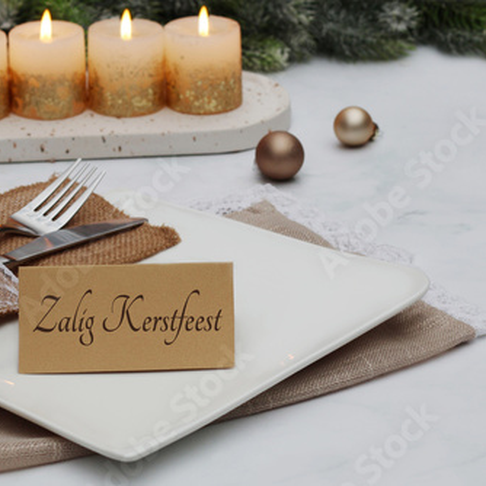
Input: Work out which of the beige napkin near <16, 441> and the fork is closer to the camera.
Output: the beige napkin
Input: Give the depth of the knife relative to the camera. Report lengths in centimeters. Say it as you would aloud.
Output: seventy-seven centimetres
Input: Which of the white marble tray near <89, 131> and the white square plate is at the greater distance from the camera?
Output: the white marble tray
